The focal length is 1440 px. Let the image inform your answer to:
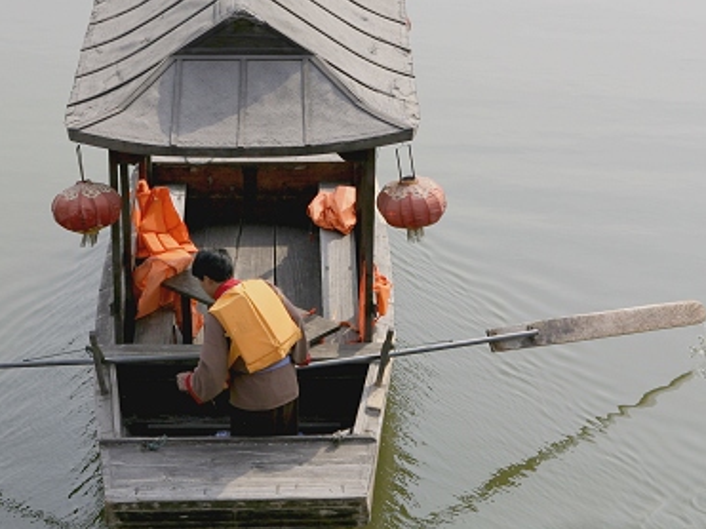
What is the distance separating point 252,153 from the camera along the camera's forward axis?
611 centimetres

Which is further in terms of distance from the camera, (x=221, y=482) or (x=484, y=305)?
(x=484, y=305)

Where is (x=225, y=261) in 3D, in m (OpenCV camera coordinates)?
(-0.54, -0.01, 6.05)

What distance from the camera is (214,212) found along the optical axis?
8.66 metres

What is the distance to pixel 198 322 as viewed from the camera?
7354 millimetres

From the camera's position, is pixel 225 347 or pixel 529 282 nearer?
pixel 225 347

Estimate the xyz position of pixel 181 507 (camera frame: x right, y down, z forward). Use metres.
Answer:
(-0.69, 0.98, 5.82)

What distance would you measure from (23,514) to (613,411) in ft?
10.8

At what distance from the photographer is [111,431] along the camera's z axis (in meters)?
6.28

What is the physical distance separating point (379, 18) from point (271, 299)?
219cm

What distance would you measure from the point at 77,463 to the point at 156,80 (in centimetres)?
216

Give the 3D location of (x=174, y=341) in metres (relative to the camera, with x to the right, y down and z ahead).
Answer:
(-0.89, 0.38, 7.17)

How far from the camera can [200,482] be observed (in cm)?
590

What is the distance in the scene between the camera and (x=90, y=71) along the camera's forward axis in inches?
273

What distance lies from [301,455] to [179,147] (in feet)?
4.62

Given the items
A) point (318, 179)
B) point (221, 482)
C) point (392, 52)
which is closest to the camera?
point (221, 482)

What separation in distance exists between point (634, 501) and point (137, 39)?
3.42 m

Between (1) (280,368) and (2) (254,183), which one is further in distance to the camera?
(2) (254,183)

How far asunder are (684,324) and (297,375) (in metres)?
2.40

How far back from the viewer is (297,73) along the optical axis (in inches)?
257

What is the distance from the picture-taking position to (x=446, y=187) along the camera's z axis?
34.2ft

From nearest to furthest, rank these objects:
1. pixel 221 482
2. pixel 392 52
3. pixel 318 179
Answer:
pixel 221 482
pixel 392 52
pixel 318 179

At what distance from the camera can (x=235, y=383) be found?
6224 mm
